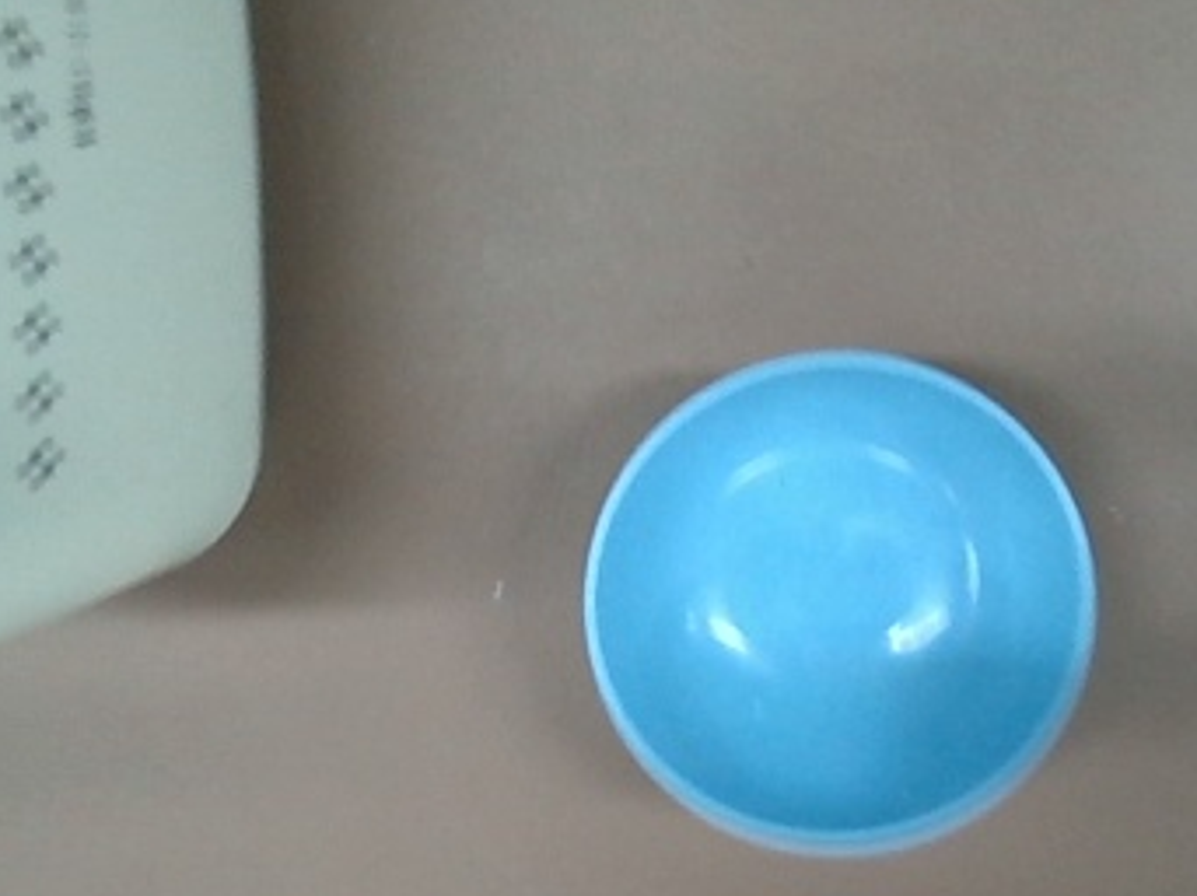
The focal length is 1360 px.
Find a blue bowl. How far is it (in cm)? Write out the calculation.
Position in the image: (841, 579)
Edges: (586, 602), (1093, 602)
Apparent span = 1093 - 586 = 507 px
Physical span ≈ 13.6 cm
Depth = focal length * physical span / apparent span = 1360 * 13.6 / 507 = 36.5 cm
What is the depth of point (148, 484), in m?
0.317
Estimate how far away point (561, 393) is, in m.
0.404
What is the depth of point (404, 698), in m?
0.421
